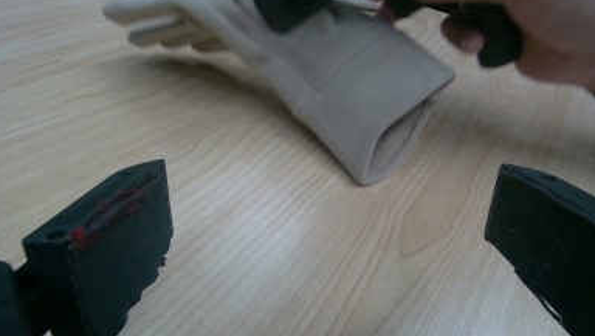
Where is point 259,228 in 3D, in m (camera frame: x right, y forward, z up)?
(-0.018, 0.162, -0.029)

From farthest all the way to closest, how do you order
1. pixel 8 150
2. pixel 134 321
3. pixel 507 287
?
pixel 8 150 > pixel 507 287 > pixel 134 321

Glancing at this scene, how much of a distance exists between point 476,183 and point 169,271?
0.17m

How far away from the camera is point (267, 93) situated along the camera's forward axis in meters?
0.25

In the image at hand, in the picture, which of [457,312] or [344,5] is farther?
[344,5]

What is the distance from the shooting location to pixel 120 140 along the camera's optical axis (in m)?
0.20

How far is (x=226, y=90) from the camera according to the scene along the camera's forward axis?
0.813ft

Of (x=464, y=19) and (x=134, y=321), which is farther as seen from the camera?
(x=464, y=19)

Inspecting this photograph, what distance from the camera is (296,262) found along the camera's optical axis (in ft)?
0.49

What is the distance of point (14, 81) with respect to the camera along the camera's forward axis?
0.762 ft

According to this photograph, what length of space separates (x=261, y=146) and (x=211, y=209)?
0.182ft

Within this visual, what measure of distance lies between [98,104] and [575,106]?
1.228ft

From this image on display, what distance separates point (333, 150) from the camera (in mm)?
197

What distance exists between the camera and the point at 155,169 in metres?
0.08

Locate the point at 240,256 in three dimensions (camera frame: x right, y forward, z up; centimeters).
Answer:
(-2.5, 15.1, -3.9)

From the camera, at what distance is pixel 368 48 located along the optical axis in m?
0.19

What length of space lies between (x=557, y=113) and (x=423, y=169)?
156 mm

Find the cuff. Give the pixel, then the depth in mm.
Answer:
(392, 141), 198 mm
